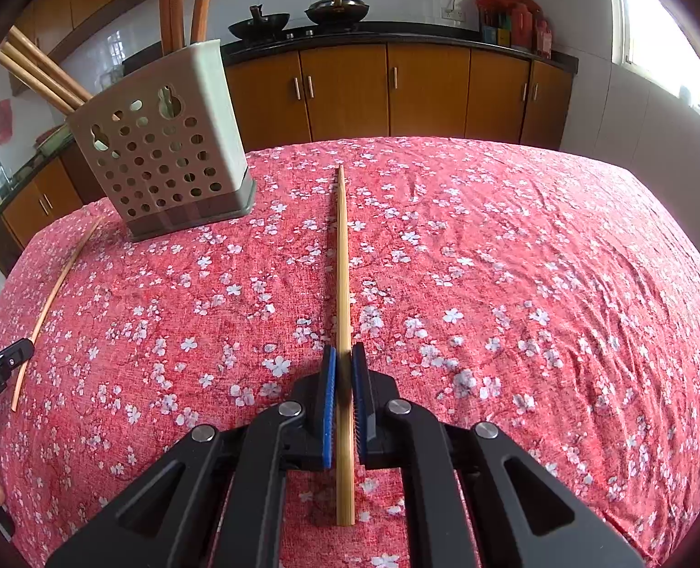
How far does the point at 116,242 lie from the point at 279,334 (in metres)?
0.228

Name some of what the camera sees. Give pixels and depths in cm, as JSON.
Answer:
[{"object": "beige perforated utensil holder", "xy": [161, 142], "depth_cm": 14.8}, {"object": "tablecloth", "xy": [527, 284], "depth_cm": 15.0}]

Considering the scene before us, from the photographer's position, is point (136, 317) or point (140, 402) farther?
point (136, 317)

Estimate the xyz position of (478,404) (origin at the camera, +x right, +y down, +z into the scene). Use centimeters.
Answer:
(5.7, 5.4, 10.8)

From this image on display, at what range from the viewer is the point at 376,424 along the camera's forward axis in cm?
7.1

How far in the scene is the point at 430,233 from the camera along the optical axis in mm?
185

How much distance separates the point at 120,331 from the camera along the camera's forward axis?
0.143m

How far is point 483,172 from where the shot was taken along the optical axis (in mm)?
242

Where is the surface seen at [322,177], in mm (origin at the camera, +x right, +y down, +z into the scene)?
(-25, -97, 242)

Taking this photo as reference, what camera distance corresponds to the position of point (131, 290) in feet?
0.545

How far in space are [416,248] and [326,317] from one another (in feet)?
0.243

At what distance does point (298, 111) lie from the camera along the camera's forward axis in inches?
42.97

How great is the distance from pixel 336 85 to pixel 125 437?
1.325 metres

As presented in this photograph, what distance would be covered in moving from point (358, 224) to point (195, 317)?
0.124 meters

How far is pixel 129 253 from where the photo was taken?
0.647 ft

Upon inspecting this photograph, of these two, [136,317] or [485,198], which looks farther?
[485,198]

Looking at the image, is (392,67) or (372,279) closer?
(372,279)

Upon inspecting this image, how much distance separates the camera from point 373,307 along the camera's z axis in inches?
5.80
